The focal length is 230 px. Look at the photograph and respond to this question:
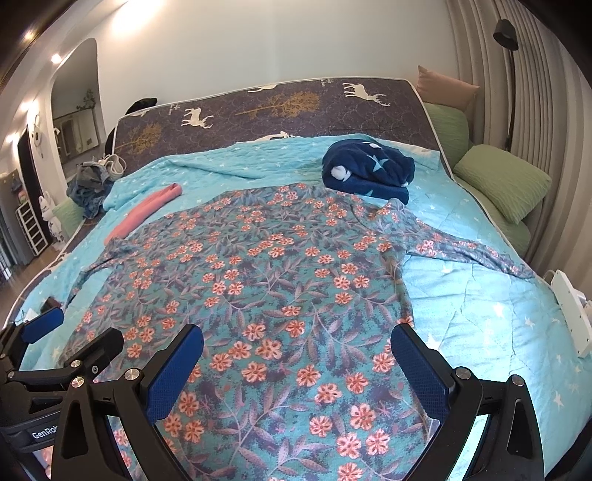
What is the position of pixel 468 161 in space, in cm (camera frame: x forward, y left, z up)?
(83.3, -85.9, 49.6)

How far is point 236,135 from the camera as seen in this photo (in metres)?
0.988

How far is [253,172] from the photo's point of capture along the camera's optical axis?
799 mm

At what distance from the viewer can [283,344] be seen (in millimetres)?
186

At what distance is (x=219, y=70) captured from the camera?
0.995m

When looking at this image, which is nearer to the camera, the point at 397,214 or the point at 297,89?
the point at 397,214

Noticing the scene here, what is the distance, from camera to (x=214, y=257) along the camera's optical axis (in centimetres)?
29.9

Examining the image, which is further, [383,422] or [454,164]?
[454,164]

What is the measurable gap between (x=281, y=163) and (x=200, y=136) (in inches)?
23.31

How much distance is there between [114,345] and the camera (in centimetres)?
10.3

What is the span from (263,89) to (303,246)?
4.055 ft

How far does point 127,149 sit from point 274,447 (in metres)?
1.630

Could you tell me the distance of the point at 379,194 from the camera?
0.437 metres

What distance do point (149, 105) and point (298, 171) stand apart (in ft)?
4.049

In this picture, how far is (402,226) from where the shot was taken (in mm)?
342

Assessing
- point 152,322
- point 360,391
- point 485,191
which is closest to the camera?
point 360,391

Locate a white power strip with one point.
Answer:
(570, 311)

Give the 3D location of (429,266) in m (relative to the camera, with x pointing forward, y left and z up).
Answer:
(0.265, -0.173, -0.009)
